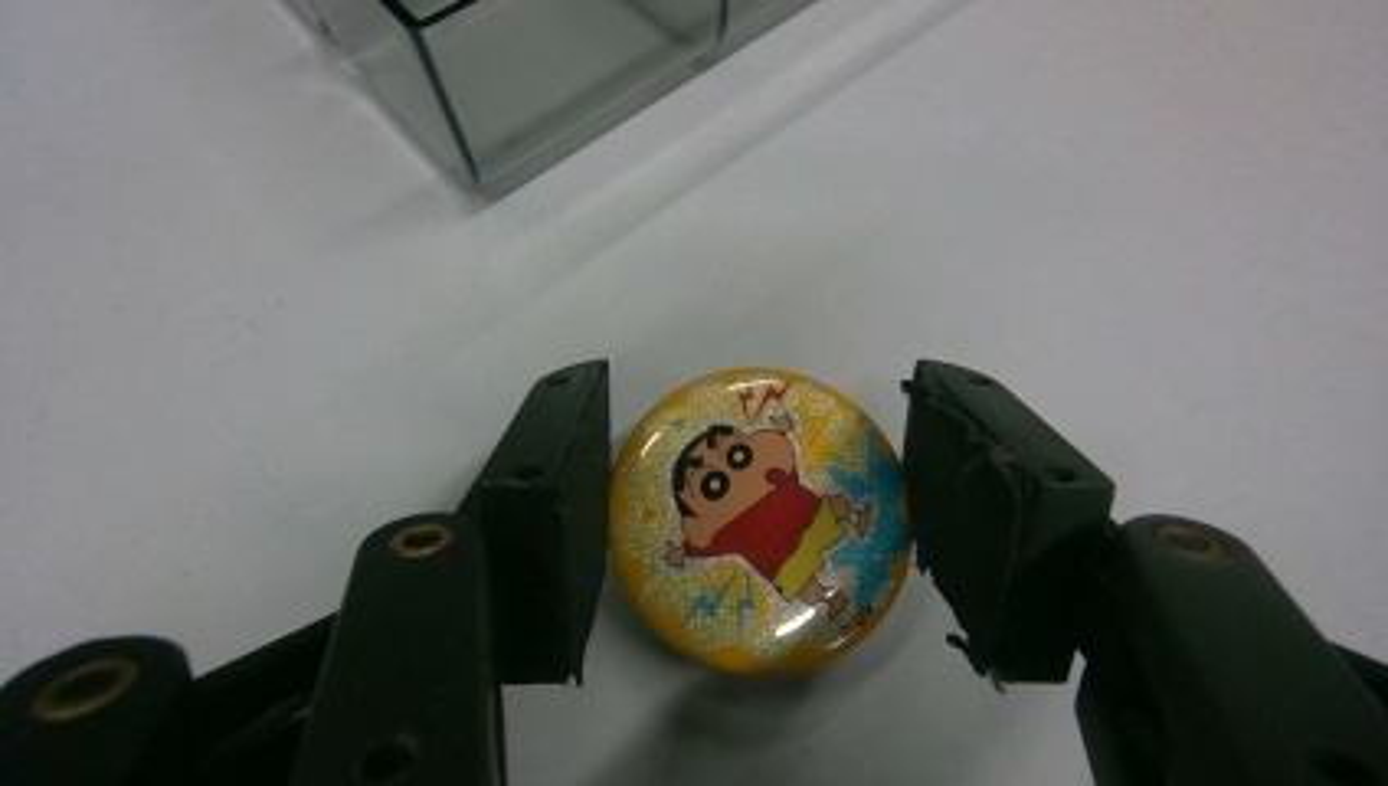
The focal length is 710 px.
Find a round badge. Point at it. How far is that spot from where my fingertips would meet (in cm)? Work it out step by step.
Where the fingertips would meet: at (757, 406), depth ≈ 11.2 cm
Round badge: at (757, 532), depth ≈ 8.9 cm
Forward = object depth − fingertip depth = 8.9 − 11.2 = -2.3 cm
Right of the fingertips ≈ -0.2 cm
Down from the fingertips ≈ 1.5 cm
Total distance = √(forward² + right² + down²) = √((-2.3)² + (-0.2)² + 1.5²) = 2.8 cm
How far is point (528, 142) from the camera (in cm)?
13.6
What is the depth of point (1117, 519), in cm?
12.0
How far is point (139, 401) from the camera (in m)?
0.130
